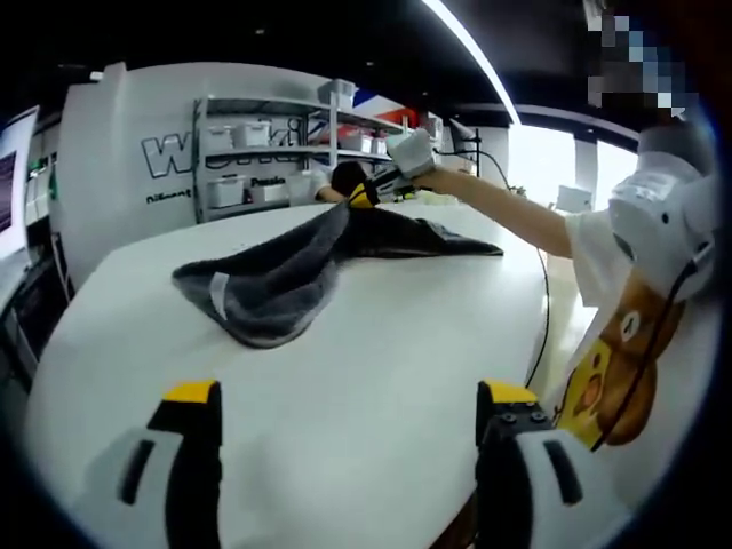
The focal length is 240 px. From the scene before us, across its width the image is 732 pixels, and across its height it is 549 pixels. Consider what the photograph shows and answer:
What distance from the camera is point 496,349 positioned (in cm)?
21.7

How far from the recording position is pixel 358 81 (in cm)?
317.8

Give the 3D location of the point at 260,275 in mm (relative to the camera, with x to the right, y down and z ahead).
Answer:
(-160, 1, 360)

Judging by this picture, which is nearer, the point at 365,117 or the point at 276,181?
the point at 276,181

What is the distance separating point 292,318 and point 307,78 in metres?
3.790

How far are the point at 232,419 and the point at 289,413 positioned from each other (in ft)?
0.149

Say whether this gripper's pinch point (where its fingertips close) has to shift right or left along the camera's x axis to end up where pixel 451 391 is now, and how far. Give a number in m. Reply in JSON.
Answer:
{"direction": "right", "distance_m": 0.076}

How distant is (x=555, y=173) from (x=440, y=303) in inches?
244.34

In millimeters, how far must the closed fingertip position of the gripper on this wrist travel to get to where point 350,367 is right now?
85

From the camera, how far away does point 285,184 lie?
236.5 centimetres

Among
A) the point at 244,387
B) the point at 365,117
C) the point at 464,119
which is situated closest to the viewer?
the point at 244,387

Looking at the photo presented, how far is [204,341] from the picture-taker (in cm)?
21.8

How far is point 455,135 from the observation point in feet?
6.500

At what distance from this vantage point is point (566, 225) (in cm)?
33.3

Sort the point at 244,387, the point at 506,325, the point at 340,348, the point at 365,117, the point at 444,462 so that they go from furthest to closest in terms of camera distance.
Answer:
the point at 365,117 > the point at 506,325 > the point at 340,348 > the point at 244,387 > the point at 444,462

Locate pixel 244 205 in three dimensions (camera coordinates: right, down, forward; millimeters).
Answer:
(-1116, -659, 2052)

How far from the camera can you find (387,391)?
0.176 metres

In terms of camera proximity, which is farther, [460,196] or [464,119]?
[464,119]

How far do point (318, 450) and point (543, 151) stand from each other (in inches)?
257.20

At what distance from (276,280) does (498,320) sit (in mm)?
307

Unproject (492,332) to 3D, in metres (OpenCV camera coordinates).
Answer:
(0.152, 0.067, 0.245)

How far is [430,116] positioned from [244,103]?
440.7cm

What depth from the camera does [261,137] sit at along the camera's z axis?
1.965m

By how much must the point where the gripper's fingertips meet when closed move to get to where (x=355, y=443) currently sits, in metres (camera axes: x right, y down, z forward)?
(-0.001, 0.061, 0.007)

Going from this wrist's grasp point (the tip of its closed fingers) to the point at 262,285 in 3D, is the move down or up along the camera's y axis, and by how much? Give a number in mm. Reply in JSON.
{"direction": "up", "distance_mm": 35}

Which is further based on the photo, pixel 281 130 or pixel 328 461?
pixel 281 130

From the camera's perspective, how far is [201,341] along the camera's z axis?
218 mm
